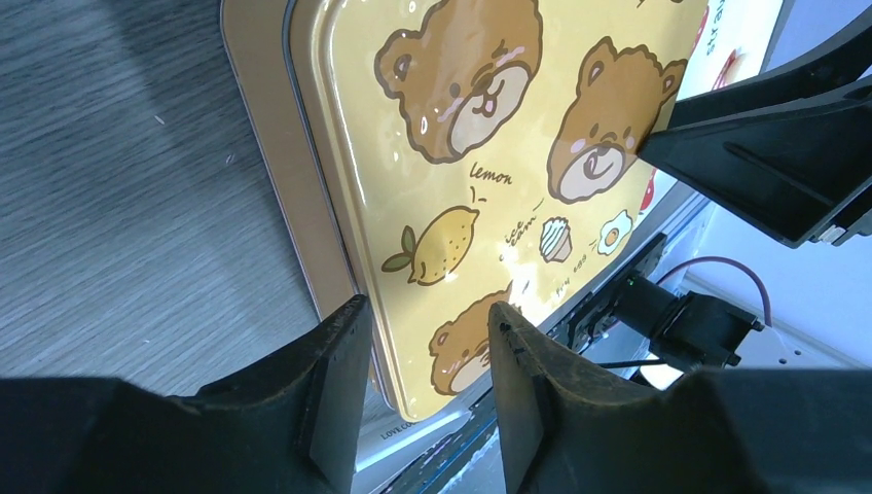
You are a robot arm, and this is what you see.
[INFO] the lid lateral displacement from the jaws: 2 centimeters to the right
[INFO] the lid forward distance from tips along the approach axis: 4 centimeters
